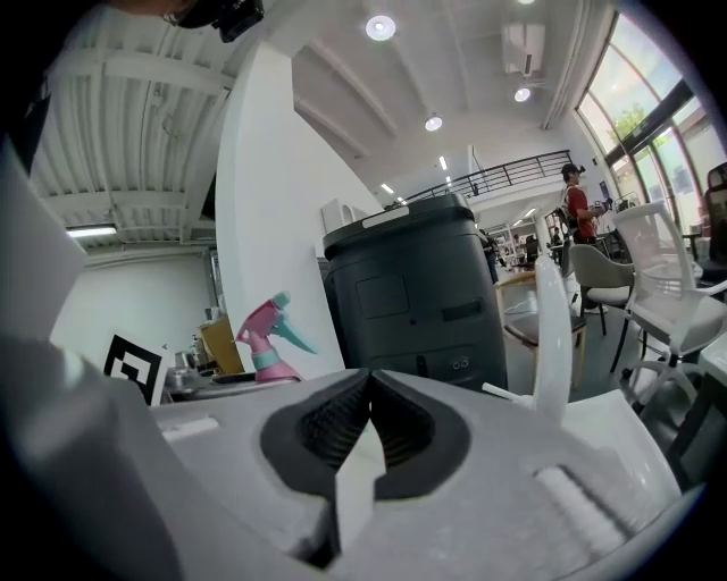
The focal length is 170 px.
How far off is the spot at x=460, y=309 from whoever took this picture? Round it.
Around 45 cm
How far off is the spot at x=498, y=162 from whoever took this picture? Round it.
Around 387 cm
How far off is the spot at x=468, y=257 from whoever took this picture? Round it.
Around 44 cm
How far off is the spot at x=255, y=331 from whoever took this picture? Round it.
Around 17 cm
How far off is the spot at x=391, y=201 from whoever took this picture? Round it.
Around 603 cm
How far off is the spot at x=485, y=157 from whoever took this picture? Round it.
Around 402 cm
